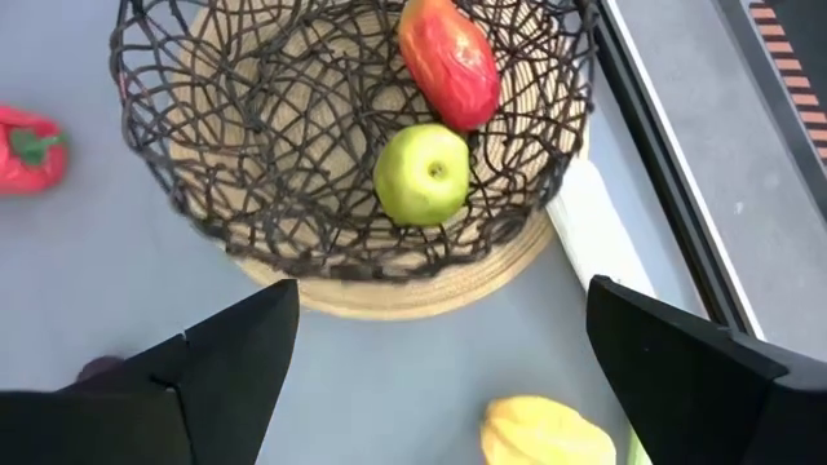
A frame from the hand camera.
Input: tcp to the red pepper along the approach axis, how far
Output: Roughly 21.7 centimetres.
Input: The red pepper is to the right of the end effector, true?
Output: No.
Input: Report the distance the green apple lies ahead of the fingertips along the gripper's heading.
Output: Roughly 19.1 centimetres.
